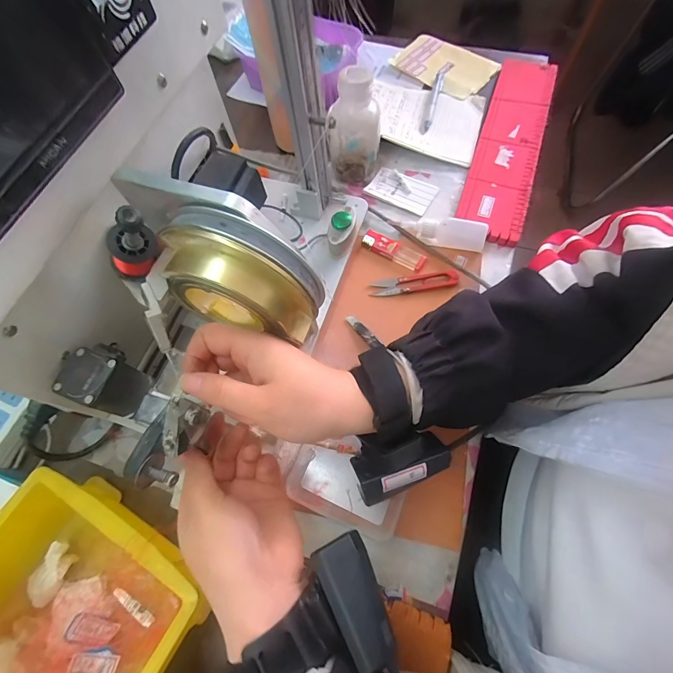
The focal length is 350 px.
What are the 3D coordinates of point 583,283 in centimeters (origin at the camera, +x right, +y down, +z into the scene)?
(18.2, -3.9, 26.0)

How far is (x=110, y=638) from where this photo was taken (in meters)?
0.290

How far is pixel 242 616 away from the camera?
0.209 m

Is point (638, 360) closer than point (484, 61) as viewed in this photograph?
Yes

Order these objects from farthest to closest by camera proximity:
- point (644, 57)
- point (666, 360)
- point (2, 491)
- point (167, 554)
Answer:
point (644, 57) → point (2, 491) → point (167, 554) → point (666, 360)

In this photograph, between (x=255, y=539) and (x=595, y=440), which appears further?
(x=255, y=539)

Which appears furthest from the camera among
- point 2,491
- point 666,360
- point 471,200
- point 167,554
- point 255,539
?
point 471,200

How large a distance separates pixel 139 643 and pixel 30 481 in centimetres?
16.2

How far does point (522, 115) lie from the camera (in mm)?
497

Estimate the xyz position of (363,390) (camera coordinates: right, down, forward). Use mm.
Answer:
(18, 36, 240)

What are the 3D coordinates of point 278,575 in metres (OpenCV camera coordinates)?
(-0.038, 0.155, 0.228)

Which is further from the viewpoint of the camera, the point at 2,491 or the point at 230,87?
the point at 230,87

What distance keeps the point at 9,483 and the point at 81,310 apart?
0.554ft

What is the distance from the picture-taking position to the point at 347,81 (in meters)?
0.382

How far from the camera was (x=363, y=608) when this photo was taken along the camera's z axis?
21.6cm

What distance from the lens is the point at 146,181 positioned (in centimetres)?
22.2

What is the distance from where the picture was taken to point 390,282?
42.2 centimetres

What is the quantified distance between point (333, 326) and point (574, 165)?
140.6 cm

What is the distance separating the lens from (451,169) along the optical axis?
48.8cm

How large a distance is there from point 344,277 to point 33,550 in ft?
1.310

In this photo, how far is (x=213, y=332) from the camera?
0.245 metres

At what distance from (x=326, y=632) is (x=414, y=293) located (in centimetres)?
32.1

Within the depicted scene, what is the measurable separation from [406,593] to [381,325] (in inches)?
10.00
